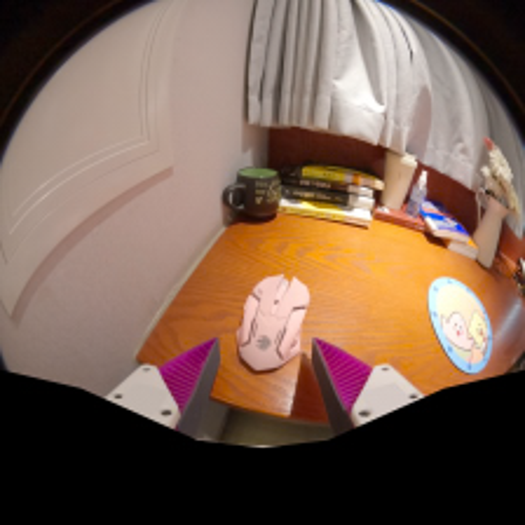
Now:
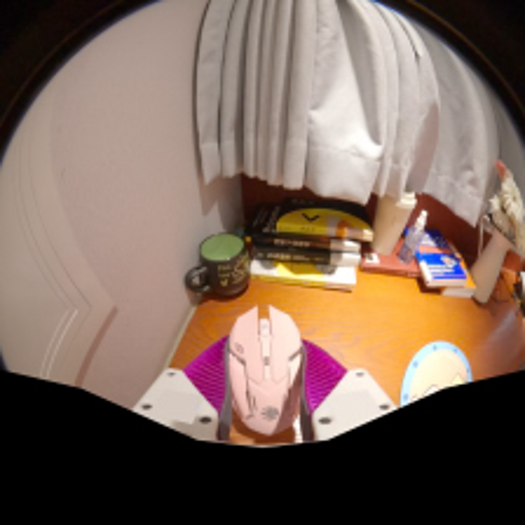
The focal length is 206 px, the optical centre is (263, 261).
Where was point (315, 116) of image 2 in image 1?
[336, 83]
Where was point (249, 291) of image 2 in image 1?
[276, 220]
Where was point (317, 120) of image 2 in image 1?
[338, 86]
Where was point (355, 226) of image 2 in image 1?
[368, 177]
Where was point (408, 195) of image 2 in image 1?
[410, 156]
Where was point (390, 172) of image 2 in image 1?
[393, 130]
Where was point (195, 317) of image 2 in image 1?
[225, 235]
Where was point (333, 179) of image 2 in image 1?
[351, 123]
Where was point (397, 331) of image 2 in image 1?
[412, 261]
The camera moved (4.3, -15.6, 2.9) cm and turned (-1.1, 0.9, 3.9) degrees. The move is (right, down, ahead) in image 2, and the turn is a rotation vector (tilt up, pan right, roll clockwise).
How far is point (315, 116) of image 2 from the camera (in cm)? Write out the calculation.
Match in image 1: (336, 83)
Lens distortion: too large to triangulate
Depth by eye ~ 21.8 cm
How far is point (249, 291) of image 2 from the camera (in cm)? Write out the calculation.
Match in image 1: (276, 220)
Lens distortion: small
Corrected for the turn = (276, 220) rotated by (1.1, -0.9, -3.9) degrees = (270, 215)
Shift in y = 215 - 291 = -76 px
Pixels from centre = 215 - 261 = -46 px
Depth = (focal length * move down - pixels from centre * move ahead) / shift = (206 * (-15.6) - (-46) * 2.9) / (-76) = (-3213.6 - (-133.4)) / (-76) = -3080.2 / (-76) = 40.5 cm
